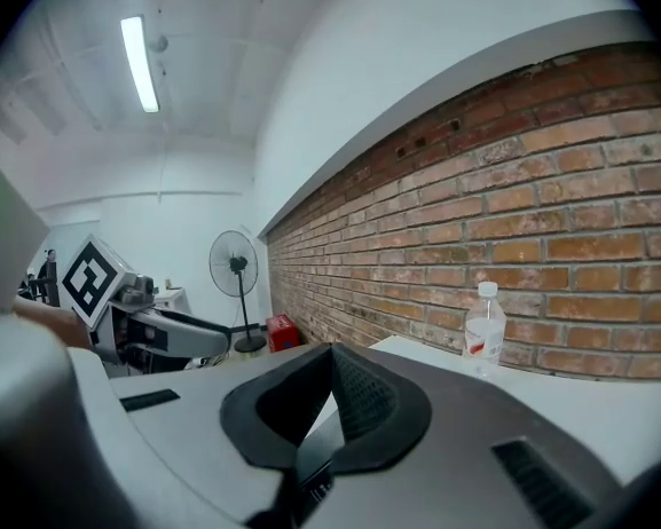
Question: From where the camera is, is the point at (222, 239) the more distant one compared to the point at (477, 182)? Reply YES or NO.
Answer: YES

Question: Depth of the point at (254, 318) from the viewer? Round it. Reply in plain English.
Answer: Maybe 2.5 meters.

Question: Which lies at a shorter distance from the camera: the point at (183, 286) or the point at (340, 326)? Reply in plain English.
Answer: The point at (340, 326), I think.

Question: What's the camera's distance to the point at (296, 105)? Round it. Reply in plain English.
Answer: Depth: 0.9 meters.

